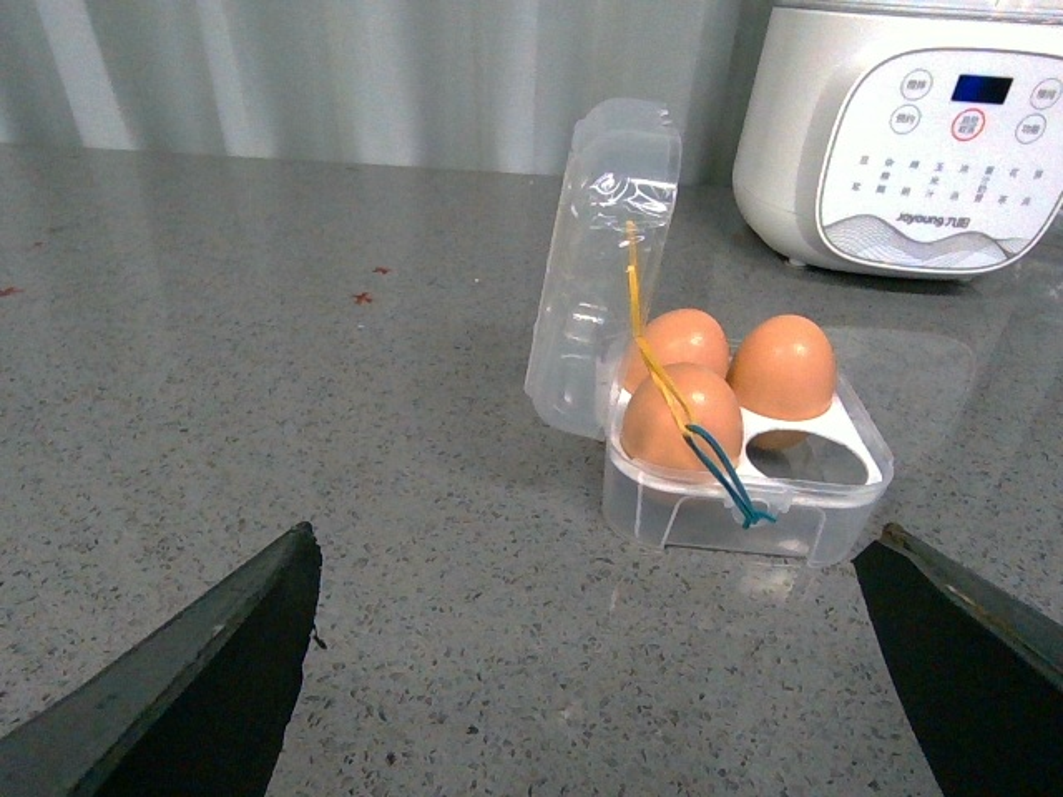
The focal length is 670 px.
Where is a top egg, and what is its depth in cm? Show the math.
Position in the image: (784, 369)
Endpoints: (729, 368), (836, 368)
Size in pixels = 836 − 729 = 107 px
Real size ≈ 3.9 cm
Depth = focal length × real size ÷ size in pixels = 670 × 3.9 ÷ 107 = 24.4 cm
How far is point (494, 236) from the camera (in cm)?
51.4
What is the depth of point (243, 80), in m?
0.657
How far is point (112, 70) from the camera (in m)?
0.655
